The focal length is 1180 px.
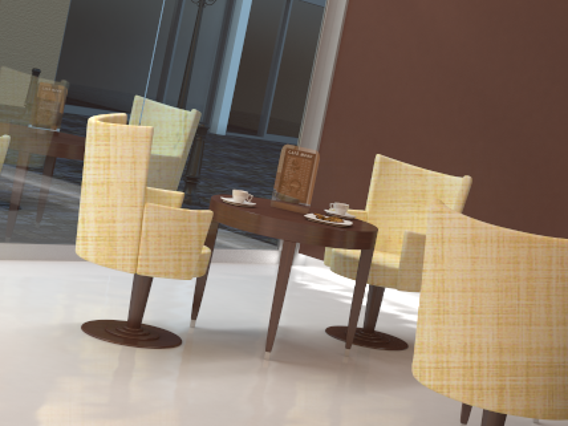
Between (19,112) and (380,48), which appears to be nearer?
(19,112)

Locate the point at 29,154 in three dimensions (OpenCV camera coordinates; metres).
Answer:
(-1.46, -0.35, 7.01)

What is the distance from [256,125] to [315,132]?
0.59 meters

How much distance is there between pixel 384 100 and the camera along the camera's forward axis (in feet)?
27.5

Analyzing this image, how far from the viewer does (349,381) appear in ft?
18.5

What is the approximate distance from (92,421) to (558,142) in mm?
4040

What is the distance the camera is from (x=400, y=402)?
5.42 metres

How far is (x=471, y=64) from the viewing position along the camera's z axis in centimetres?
789

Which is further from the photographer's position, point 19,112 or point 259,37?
point 259,37

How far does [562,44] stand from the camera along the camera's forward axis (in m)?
7.41

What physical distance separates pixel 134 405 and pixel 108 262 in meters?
0.96

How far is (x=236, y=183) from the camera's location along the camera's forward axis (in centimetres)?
833

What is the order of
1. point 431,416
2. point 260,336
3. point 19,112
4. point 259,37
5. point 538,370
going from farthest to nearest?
point 259,37 → point 19,112 → point 260,336 → point 431,416 → point 538,370

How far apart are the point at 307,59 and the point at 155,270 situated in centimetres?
351

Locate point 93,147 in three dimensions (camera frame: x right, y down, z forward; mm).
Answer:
(-863, -301, 5483)

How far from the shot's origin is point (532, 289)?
13.1 ft

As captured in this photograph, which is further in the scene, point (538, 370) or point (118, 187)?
point (118, 187)

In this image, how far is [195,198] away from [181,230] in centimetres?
265

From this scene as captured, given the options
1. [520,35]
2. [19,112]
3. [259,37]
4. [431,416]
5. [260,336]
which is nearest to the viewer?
[431,416]

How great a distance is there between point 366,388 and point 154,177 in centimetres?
270

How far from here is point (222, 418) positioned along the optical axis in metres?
4.70

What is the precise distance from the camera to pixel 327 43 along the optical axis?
8.68 meters

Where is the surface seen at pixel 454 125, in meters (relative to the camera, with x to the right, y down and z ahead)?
(1.16, -0.60, 7.96)
